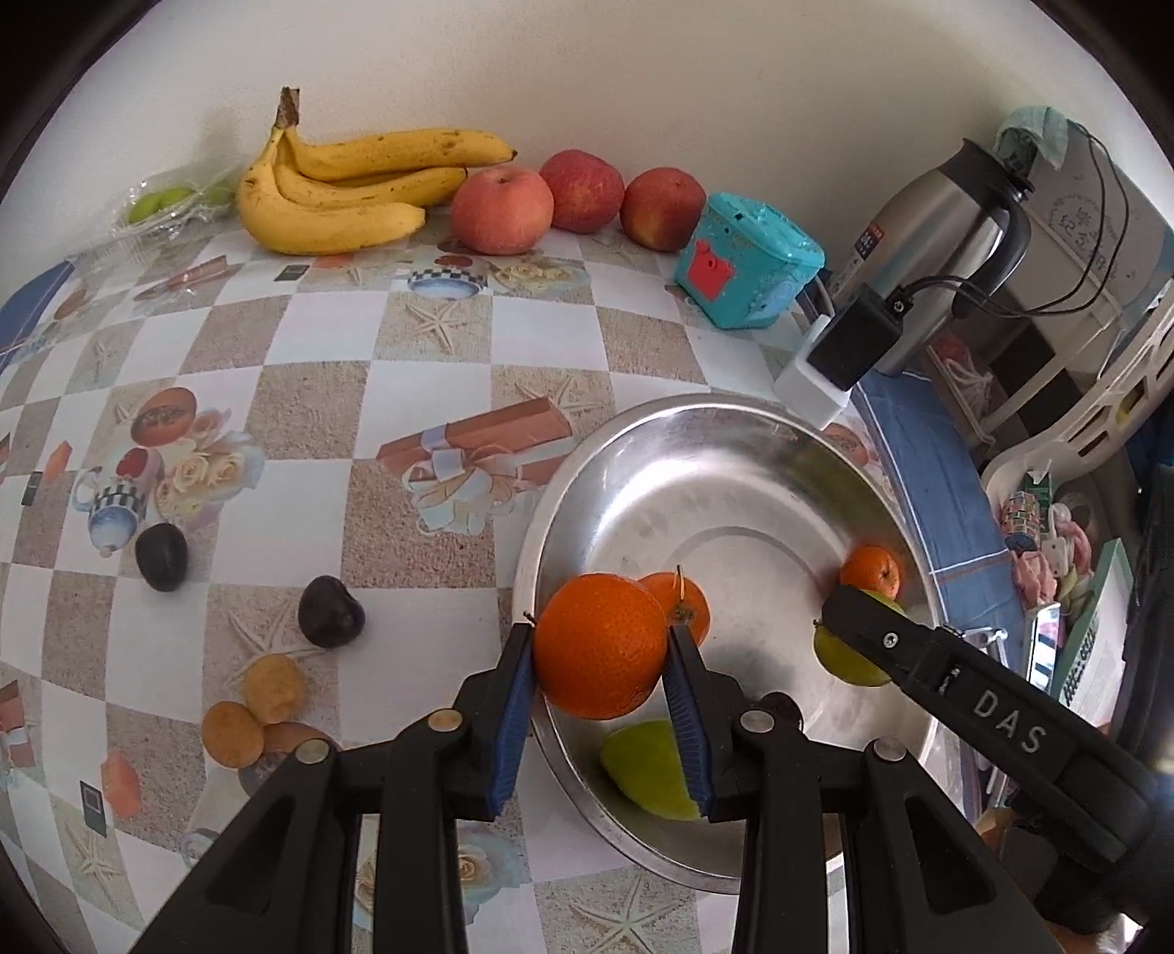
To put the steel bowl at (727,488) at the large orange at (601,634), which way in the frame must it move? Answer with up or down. down
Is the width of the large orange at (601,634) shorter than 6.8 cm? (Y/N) Y.
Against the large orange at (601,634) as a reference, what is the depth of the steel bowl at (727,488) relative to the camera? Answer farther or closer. farther
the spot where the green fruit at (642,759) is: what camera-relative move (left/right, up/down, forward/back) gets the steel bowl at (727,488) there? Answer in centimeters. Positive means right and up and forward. [-5.5, -9.9, -9.7]
